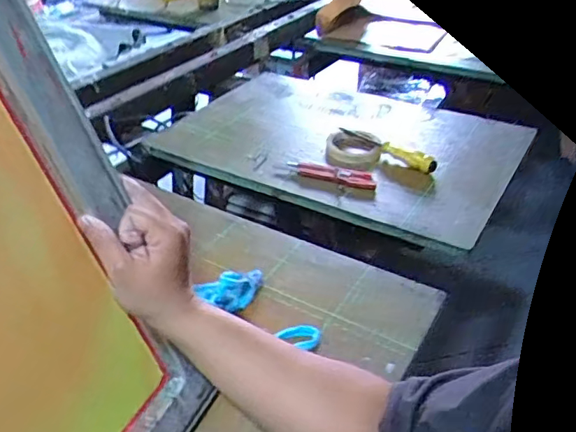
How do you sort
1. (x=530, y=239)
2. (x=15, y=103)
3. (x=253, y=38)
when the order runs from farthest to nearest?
(x=253, y=38) → (x=530, y=239) → (x=15, y=103)

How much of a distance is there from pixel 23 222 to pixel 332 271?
0.38 metres

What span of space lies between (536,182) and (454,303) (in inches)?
9.51

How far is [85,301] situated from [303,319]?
0.25 metres

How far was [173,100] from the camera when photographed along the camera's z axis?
120.2 centimetres

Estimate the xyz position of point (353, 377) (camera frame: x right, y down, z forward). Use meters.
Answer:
(0.054, 0.132, 0.439)

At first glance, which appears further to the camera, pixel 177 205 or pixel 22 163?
pixel 177 205

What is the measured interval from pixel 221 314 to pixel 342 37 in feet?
3.68

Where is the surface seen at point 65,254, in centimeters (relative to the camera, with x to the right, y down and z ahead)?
(-17.4, 3.0, 41.8)

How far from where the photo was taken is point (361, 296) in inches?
24.45

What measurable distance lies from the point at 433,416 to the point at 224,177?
56.5cm

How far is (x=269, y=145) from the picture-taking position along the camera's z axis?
2.959ft

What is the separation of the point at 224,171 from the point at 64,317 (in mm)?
473

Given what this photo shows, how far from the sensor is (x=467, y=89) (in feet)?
3.92

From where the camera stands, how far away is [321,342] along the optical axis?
1.857 ft

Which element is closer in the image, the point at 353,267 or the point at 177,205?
the point at 353,267

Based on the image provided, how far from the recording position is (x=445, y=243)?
2.302ft

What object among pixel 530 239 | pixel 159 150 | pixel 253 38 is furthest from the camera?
pixel 253 38

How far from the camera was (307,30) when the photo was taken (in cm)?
136.5

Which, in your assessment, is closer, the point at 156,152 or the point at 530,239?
the point at 530,239

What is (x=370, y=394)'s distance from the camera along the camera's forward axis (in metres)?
0.43

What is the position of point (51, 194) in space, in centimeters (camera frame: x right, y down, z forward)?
(-18.0, -1.6, 40.8)

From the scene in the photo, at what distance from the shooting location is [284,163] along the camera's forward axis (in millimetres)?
856
